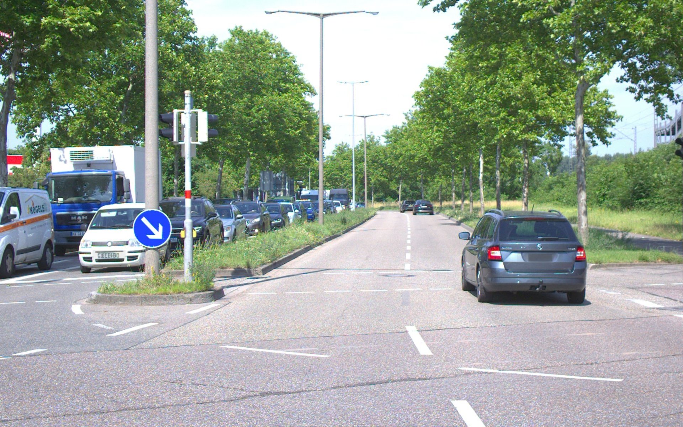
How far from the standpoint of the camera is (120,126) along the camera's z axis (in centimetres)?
5011

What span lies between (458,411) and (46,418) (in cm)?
303

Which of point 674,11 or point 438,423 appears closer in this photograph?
point 438,423

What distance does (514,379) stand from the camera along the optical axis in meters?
10.7

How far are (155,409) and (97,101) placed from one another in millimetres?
41971

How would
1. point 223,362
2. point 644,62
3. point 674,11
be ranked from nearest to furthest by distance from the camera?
point 223,362, point 674,11, point 644,62

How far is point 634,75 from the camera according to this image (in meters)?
37.9

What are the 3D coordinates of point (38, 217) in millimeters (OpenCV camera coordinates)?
(-6753, 199, 27418)

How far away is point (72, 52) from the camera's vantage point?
130 ft

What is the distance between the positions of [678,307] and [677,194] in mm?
53138

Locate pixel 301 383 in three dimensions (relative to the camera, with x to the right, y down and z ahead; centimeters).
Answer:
(-33, 149, 1049)

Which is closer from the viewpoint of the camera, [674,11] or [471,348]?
[471,348]

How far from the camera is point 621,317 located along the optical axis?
17.0 m

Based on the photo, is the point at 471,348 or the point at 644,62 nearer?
the point at 471,348

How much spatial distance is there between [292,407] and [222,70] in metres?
58.8

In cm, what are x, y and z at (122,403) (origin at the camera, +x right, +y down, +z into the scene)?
(-168, 149, 944)

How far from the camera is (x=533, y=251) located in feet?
58.3

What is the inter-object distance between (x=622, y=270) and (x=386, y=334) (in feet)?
51.2

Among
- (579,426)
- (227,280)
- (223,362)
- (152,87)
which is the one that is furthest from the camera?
(152,87)

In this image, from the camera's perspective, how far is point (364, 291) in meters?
21.2

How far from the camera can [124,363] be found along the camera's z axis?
11970 millimetres

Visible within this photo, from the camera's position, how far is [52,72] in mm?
42614

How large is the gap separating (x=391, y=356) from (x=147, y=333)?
11.9 feet
